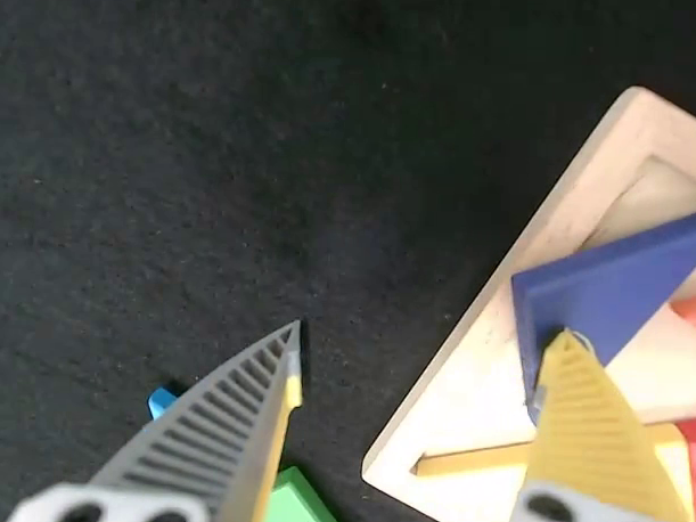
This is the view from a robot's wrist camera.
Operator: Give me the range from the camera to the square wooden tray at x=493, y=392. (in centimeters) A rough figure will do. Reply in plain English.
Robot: Seen from the camera, the square wooden tray at x=493, y=392 lies at a depth of 13 cm.
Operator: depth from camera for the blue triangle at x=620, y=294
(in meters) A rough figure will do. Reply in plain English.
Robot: Along the camera's viewing axis, the blue triangle at x=620, y=294 is 0.11 m out.
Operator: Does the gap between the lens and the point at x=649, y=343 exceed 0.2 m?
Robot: No.
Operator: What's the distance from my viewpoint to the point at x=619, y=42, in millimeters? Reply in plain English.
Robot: From where the picture was taken, the point at x=619, y=42 is about 102 mm away.
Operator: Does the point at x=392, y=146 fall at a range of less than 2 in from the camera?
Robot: No.
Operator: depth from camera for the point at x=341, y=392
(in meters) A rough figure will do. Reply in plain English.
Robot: Relative to the camera, the point at x=341, y=392 sits at a depth of 0.14 m.
